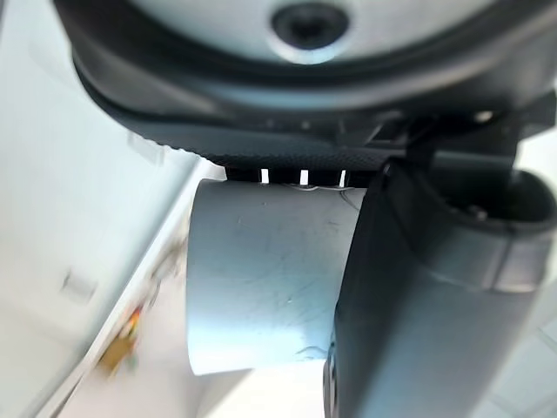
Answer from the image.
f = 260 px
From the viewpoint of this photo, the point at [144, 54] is 4.1 cm away.
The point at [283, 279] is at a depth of 8.3 cm.
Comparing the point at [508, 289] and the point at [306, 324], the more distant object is the point at [306, 324].
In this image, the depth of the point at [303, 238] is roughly 8.8 cm.
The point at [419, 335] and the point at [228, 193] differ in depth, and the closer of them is the point at [419, 335].
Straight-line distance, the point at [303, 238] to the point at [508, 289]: 5.6 cm.
